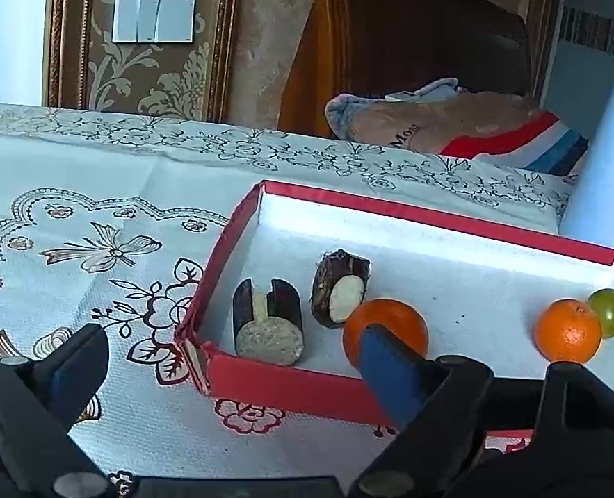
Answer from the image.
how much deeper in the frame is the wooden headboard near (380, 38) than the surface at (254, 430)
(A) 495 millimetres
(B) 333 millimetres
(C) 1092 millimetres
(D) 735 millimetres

C

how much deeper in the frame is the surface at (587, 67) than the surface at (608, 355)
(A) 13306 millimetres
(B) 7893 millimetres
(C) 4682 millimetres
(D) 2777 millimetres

D

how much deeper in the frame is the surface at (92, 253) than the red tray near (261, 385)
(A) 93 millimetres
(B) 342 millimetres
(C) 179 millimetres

A

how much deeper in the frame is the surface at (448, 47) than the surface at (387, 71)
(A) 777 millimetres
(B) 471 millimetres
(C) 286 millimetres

C

